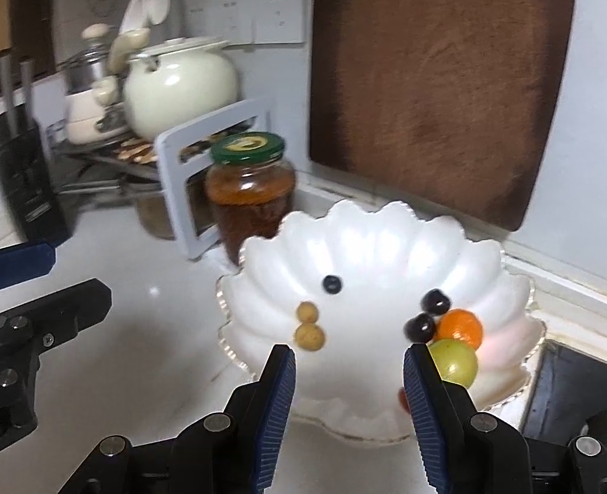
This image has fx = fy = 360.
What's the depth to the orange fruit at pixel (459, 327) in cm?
28.5 centimeters
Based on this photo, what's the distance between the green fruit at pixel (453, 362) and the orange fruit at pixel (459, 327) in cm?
4.5 centimeters
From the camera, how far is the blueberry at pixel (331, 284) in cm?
37.6 centimeters
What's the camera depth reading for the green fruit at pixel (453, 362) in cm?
25.0 centimeters
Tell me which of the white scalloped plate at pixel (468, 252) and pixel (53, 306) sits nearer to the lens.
pixel (53, 306)
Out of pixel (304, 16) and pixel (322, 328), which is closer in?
pixel (322, 328)
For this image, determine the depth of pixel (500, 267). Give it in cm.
32.5 centimeters
